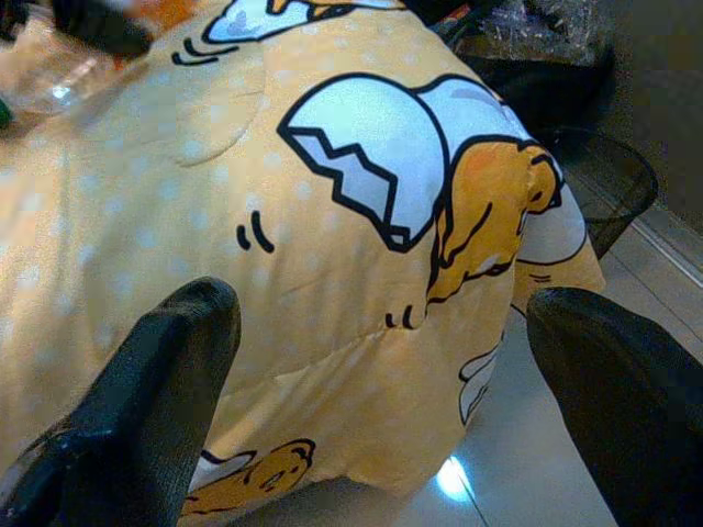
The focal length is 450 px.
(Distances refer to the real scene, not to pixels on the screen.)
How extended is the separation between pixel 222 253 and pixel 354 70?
0.496ft

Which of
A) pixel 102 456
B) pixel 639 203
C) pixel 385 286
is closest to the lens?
pixel 102 456

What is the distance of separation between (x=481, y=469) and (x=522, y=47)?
0.747m

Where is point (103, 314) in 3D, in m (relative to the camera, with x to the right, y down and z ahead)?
(-0.132, 0.029, 0.236)

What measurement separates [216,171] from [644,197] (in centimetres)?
71.7

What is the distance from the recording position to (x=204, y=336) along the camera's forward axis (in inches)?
3.22

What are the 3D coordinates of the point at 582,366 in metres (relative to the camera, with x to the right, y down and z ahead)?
(0.043, 0.020, 0.083)

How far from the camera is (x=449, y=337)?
379 mm

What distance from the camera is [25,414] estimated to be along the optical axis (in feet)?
0.763

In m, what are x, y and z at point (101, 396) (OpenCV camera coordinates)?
(-0.034, 0.019, 0.060)

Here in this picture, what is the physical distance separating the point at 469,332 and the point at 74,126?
1.101 feet

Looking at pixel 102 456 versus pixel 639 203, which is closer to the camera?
pixel 102 456

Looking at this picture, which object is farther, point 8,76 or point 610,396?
point 8,76

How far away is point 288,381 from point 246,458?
92 mm

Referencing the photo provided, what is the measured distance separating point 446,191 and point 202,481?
290mm

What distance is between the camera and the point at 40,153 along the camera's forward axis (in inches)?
9.89

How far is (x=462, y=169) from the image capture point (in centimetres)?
30.0

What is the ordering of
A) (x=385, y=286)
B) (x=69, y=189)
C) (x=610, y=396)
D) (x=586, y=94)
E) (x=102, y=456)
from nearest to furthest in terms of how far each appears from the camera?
1. (x=102, y=456)
2. (x=610, y=396)
3. (x=69, y=189)
4. (x=385, y=286)
5. (x=586, y=94)

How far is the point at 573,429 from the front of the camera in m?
0.089

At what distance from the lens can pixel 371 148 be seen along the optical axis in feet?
0.902

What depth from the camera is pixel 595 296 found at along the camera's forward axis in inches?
3.38

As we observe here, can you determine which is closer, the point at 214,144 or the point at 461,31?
the point at 214,144

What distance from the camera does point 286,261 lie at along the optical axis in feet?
0.863
